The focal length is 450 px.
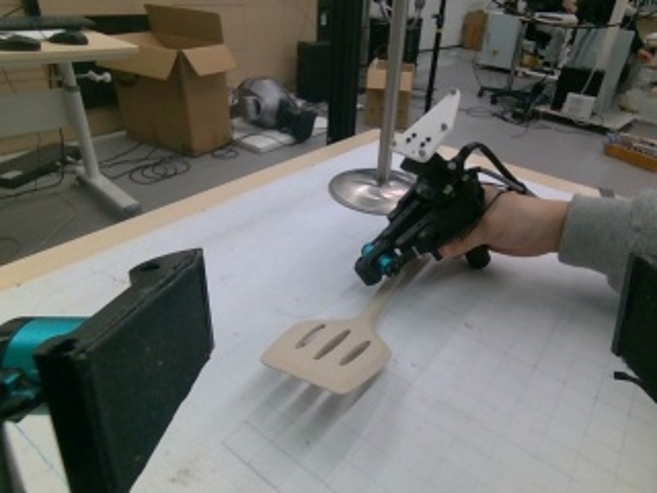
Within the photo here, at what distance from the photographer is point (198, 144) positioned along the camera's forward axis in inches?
88.55

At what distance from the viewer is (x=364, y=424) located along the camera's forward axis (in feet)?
0.98

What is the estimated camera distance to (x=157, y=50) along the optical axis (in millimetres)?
1990

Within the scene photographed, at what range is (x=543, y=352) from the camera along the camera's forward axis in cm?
36.0

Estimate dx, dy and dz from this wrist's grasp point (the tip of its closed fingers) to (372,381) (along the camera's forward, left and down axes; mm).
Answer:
(220, -13, 94)

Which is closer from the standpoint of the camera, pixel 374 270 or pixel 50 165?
pixel 374 270

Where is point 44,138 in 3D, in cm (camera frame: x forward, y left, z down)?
(215.0, 130.4, -49.8)

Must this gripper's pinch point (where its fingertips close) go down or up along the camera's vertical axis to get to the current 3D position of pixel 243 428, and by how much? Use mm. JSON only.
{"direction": "down", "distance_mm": 112}

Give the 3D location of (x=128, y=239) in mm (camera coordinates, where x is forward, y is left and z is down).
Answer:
(493, 212, -8)

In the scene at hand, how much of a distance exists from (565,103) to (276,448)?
358.6 cm

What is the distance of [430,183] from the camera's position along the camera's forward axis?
1.300 ft

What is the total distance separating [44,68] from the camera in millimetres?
1928

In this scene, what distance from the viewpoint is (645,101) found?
3482 millimetres

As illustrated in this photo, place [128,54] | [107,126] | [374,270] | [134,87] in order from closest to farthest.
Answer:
1. [374,270]
2. [128,54]
3. [134,87]
4. [107,126]

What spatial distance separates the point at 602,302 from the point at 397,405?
25.4 centimetres

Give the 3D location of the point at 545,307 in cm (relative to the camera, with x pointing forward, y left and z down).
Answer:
(41.2, -20.9, 5.8)

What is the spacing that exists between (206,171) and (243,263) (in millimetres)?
1770

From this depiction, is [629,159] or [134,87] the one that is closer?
[134,87]

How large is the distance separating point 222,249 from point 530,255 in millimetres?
313

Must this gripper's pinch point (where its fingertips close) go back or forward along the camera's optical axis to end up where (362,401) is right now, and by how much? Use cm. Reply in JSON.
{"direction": "forward", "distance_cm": 20.4}

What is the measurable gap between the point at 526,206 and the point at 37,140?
2.36 metres

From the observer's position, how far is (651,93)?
3.47 metres

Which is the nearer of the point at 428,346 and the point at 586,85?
the point at 428,346

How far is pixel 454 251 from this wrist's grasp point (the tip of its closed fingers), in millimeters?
317

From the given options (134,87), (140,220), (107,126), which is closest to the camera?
(140,220)

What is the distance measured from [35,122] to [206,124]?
72.5 cm

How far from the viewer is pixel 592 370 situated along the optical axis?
1.128 ft
